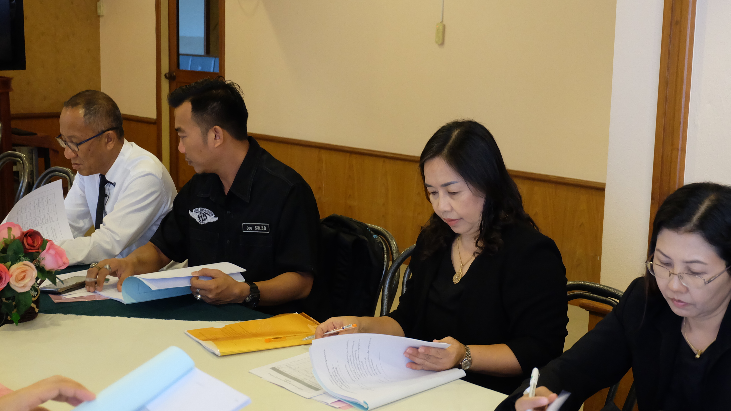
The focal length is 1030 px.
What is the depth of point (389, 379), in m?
1.963
